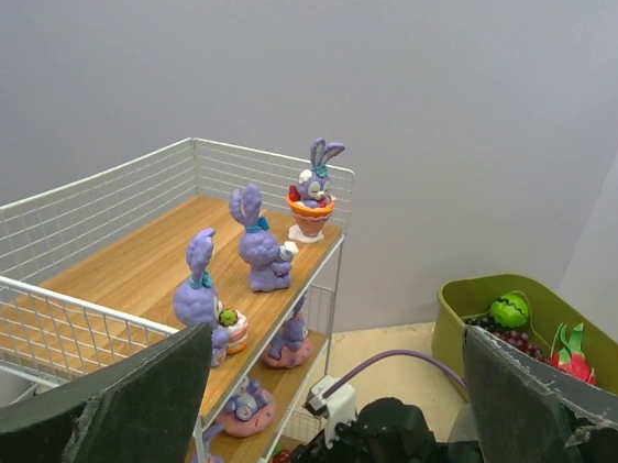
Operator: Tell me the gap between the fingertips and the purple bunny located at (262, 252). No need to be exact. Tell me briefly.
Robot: About 0.20 m from the purple bunny located at (262, 252).
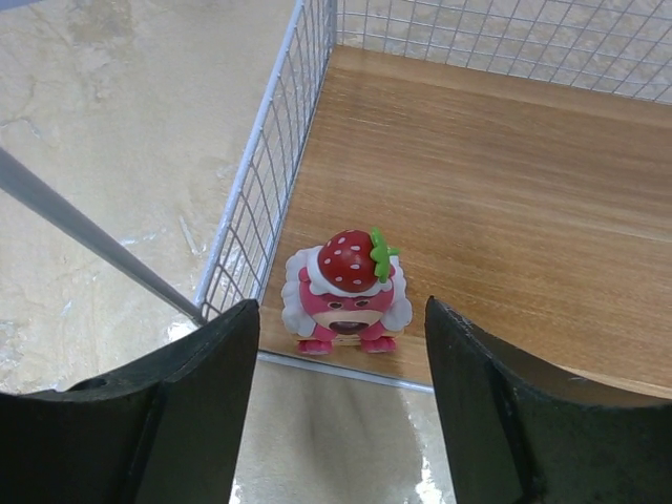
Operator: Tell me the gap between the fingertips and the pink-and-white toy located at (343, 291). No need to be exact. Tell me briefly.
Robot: About 0.01 m from the pink-and-white toy located at (343, 291).
